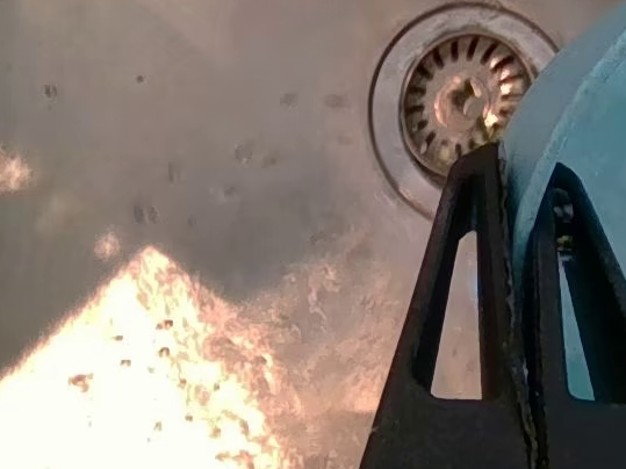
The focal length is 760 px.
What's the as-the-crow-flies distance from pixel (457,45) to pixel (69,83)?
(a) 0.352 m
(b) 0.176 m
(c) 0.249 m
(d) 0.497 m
b

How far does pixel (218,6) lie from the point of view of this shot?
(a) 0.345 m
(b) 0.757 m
a

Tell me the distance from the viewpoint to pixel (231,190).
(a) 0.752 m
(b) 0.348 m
b

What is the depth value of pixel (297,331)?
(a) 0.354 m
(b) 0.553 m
a

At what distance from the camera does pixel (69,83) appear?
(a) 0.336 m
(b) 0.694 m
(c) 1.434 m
a

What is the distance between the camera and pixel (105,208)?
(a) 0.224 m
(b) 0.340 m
b

